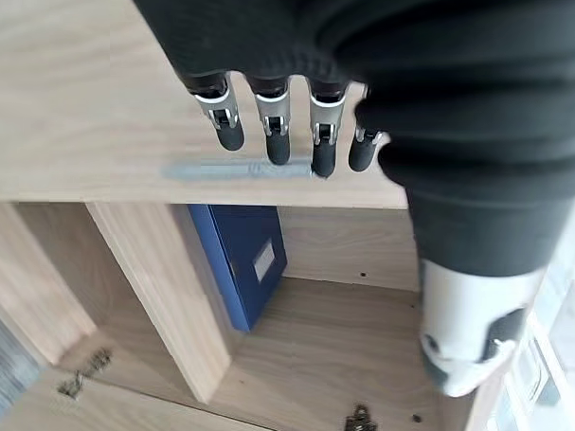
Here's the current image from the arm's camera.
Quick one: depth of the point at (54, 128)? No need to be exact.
0.29 meters.
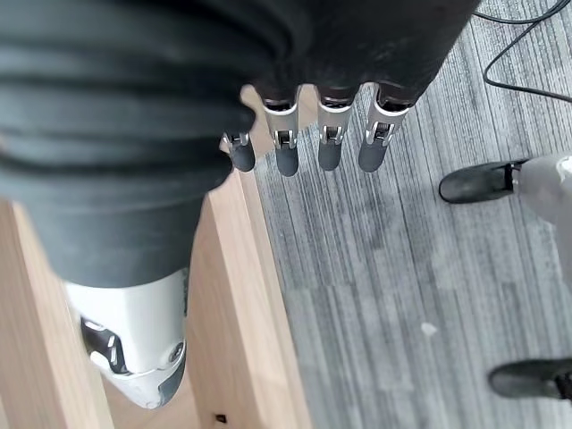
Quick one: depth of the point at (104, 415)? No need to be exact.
0.38 meters.
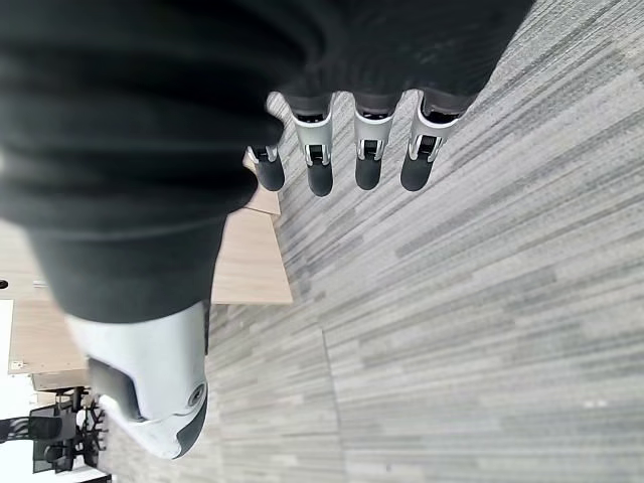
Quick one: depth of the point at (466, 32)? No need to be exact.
0.06 meters.
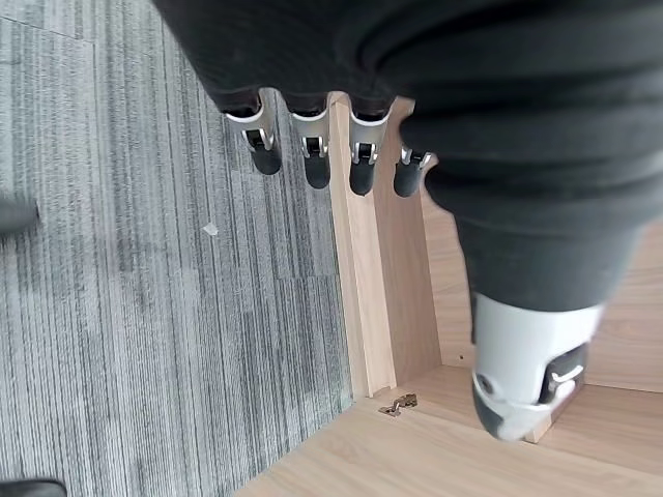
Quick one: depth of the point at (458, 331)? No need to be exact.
0.97 meters.
